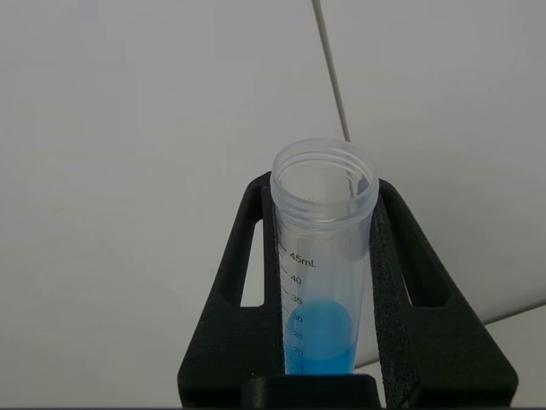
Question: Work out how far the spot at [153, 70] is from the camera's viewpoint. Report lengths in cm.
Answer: About 24.4 cm.

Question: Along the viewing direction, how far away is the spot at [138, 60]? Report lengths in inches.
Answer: About 9.5 in.

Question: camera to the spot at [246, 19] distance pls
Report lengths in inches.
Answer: About 9.3 in.

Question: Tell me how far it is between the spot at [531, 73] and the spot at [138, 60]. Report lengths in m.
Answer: About 0.272 m.

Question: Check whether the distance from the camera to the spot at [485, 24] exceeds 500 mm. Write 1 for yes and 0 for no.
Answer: 0

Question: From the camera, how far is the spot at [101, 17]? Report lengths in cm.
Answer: About 22.6 cm.

